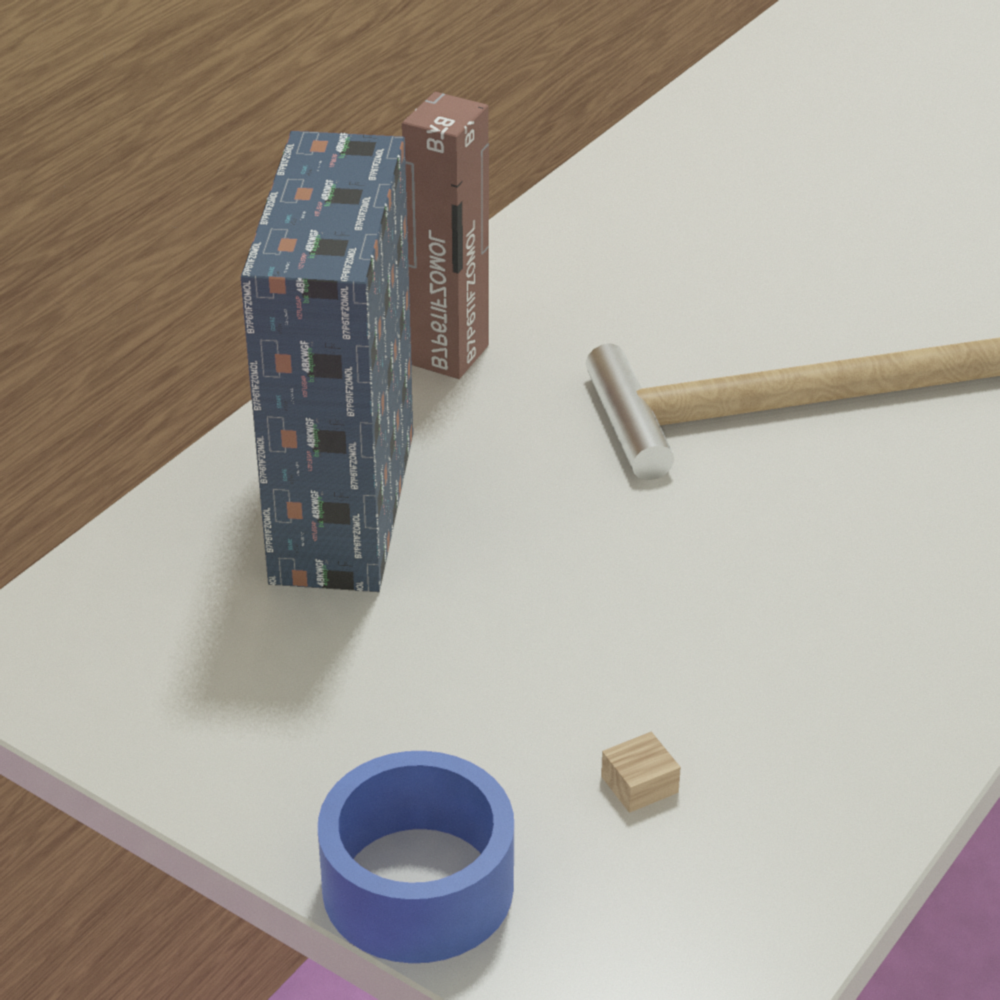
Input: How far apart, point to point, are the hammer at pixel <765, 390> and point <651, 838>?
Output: 37cm.
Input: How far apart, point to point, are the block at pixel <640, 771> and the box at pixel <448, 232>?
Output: 39cm.
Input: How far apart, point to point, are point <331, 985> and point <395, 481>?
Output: 105cm.
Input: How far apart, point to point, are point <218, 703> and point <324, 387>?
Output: 18cm.
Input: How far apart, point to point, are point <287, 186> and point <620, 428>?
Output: 28cm.
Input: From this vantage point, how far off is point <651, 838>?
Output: 111cm.
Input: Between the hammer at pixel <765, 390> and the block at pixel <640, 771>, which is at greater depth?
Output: The hammer.
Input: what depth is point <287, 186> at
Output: 119cm.
